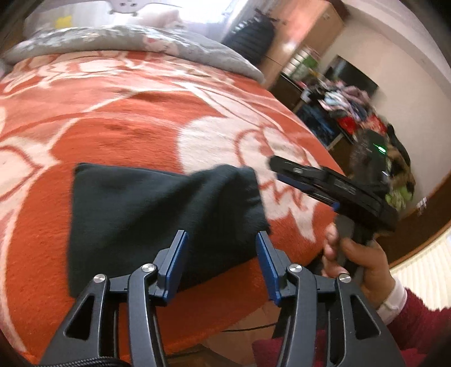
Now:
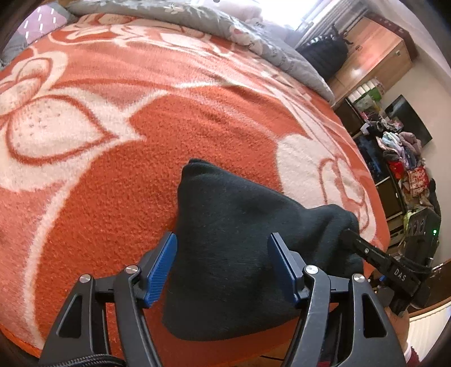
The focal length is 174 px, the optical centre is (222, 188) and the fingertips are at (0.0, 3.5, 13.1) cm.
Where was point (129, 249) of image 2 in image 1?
[54, 245]
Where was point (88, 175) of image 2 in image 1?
[26, 200]
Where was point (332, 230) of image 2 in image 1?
[208, 188]
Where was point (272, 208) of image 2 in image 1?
[130, 182]
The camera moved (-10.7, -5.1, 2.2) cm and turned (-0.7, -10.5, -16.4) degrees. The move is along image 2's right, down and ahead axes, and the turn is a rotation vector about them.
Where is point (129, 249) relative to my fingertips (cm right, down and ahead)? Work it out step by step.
Match in image 1: (54, 245)
Lens distortion: too large to triangulate
Depth ≈ 15.3 cm
Right of the camera ≈ -9.6 cm
Down from the camera ≈ 6.3 cm
From the fingertips = (right, down, depth) - fingertips = (-9.6, 6.3, 15.3) - (0.0, 3.5, 13.1) = (-9.6, 2.8, 2.2) cm
Would the fingertips close on that exact spot? no
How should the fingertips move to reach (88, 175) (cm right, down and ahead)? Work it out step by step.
Match in image 1: (26, 200)
Lens distortion: too large to triangulate
Depth ≈ 16.6 cm
Right of the camera ≈ -16.5 cm
Down from the camera ≈ -1.6 cm
From the fingertips = (right, down, depth) - fingertips = (-16.5, -1.6, 16.6) - (0.0, 3.5, 13.1) = (-16.5, -5.1, 3.5) cm
Would the fingertips close on that exact spot? no
